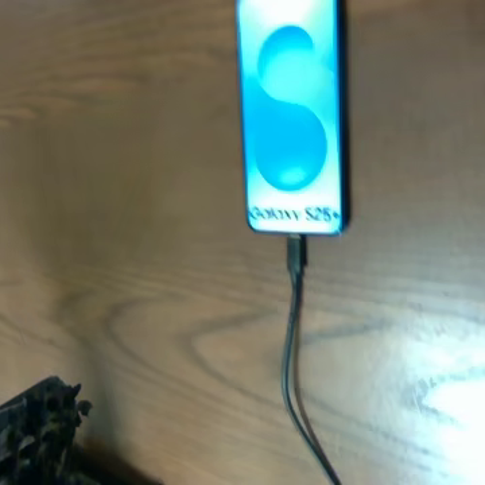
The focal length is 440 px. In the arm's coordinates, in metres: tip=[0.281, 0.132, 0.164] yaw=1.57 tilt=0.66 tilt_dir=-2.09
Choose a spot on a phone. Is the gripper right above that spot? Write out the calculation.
Phone: pixel (291, 28)
Where the gripper would land: (453, 273)
Error right in the picture ~ -0.096 m
Error up in the picture ~ 0.142 m
Picture right, in the arm's axes = (cos(yaw), sin(yaw)) = (cos(1.57), sin(1.57)) = (0.001, 1.000)
Picture up, in the arm's axes = (-sin(yaw), cos(yaw)) = (-1.000, 0.001)
Move = error right * picture right + error up * picture up = -0.096 * (0.001, 1.000) + 0.142 * (-1.000, 0.001) = (-0.142, -0.096) m
Goal = tip + move = (0.281, 0.132) + (-0.142, -0.096) = (0.139, 0.036) m
Distance to move = sqrt((-0.142)**2 + (-0.096)**2) = 0.171 m
Lined up (within 0.02 m)? 0.171 >= 0.02, so no
